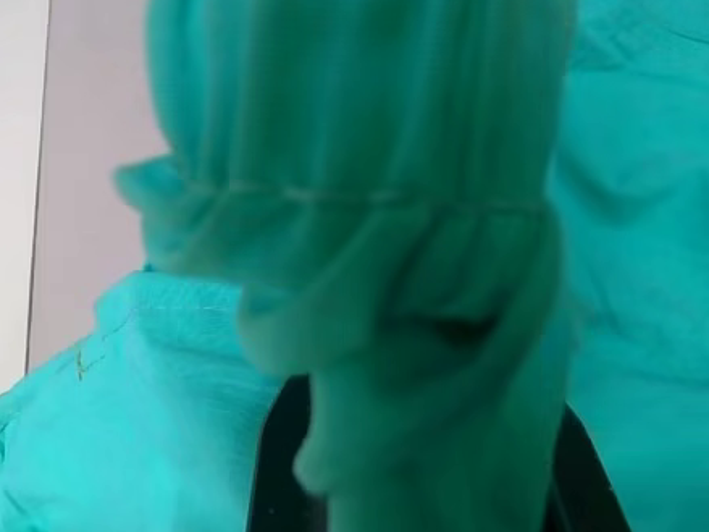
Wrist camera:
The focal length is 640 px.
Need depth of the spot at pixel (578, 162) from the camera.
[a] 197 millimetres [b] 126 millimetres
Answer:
a
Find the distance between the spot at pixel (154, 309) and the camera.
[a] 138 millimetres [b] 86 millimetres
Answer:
a
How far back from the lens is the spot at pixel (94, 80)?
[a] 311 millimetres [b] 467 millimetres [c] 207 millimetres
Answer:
a
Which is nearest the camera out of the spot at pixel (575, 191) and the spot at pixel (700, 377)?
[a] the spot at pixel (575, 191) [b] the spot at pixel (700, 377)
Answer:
b
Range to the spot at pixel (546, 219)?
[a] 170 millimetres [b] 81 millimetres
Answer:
b
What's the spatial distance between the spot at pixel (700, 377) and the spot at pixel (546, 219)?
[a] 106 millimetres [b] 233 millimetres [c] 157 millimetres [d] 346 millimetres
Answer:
a
